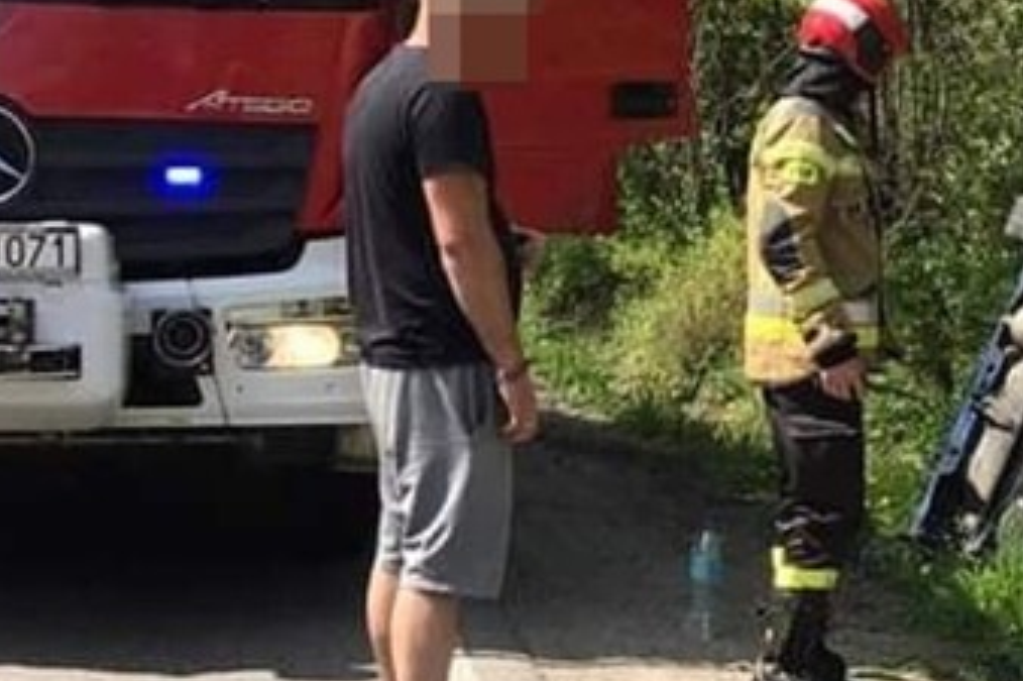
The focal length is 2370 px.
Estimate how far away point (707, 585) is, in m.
7.152
